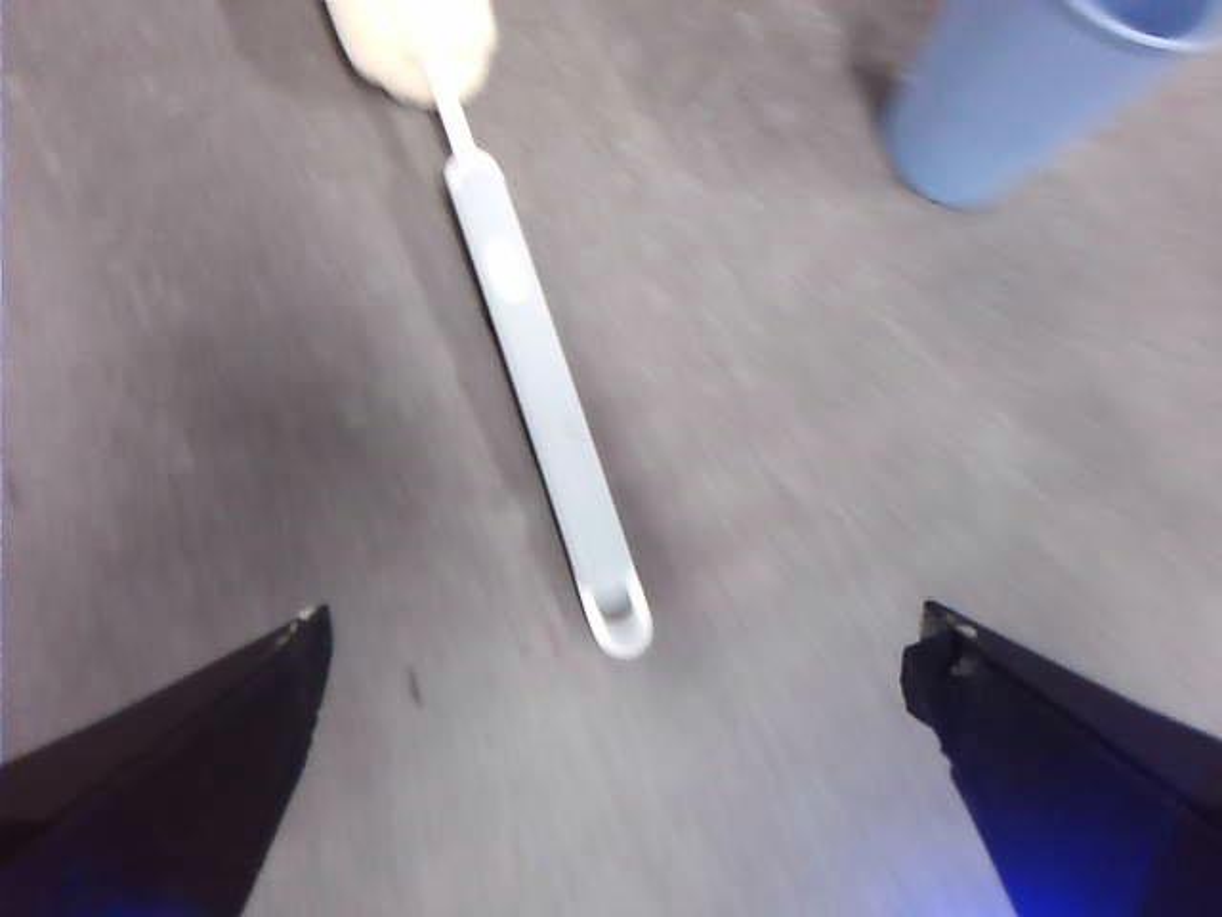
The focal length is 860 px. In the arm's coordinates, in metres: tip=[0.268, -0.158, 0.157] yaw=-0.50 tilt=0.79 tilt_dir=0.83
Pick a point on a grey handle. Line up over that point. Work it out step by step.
Grey handle: pixel (608, 587)
Going straight down, the gripper lands at: (514, 751)
Offset right in the image: about 0.026 m
Offset up in the image: about 0.048 m
Image right, in the arm's axes = (cos(yaw), sin(yaw)) = (cos(-0.50), sin(-0.50)) = (0.878, -0.479)
Image up, in the arm's axes = (-sin(yaw), cos(yaw)) = (0.479, 0.878)
Move = offset right * image right + offset up * image up = 0.026 * (0.878, -0.479) + 0.048 * (0.479, 0.878) = (0.046, 0.030) m
New position = tip + move = (0.268, -0.158) + (0.046, 0.030) = (0.314, -0.128) m
Length of the move = sqrt(0.046^2 + 0.030^2) = 0.055 m
Lined up before moving (within 0.02 m)? 0.055 >= 0.02, so no
